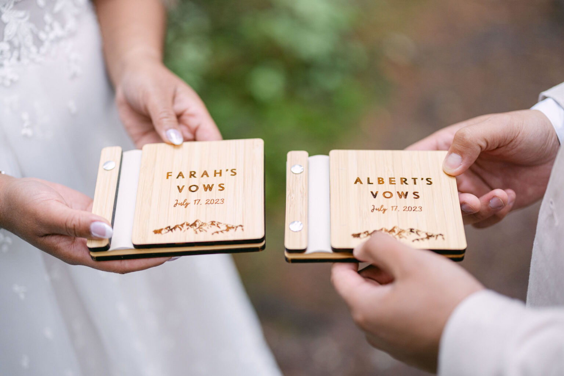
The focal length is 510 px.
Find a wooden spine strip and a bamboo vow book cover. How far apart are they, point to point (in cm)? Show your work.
Wooden spine strip: pixel (296, 201), depth ≈ 38.1 cm
Bamboo vow book cover: pixel (369, 202), depth ≈ 37.1 cm
Offset in the image plane ≈ 5.3 cm
Depth offset = 38.1 − 37.1 = 1.0 cm
Straight-line distance = √(offset in the image plane² + depth offset²) = √(5.3² + 1.0²) = 5.4 cm
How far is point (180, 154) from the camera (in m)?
0.409
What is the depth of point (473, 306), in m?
0.279
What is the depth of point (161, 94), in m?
0.455
